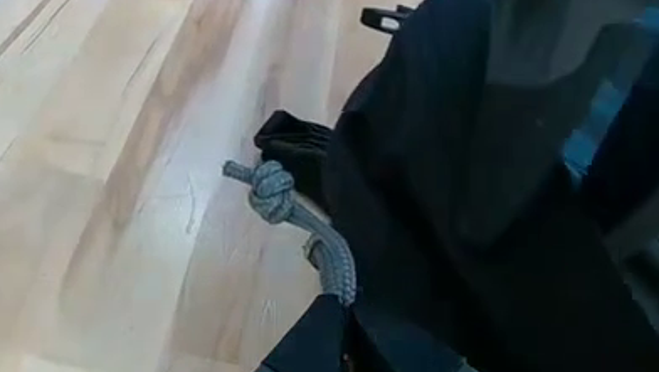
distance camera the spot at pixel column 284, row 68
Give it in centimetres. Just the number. 31.1
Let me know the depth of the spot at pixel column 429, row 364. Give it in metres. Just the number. 0.073
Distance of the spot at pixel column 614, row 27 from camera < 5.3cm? nope
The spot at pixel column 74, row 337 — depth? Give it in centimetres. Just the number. 18.2
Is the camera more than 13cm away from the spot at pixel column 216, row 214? yep
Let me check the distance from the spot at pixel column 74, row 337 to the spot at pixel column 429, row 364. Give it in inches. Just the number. 6.0
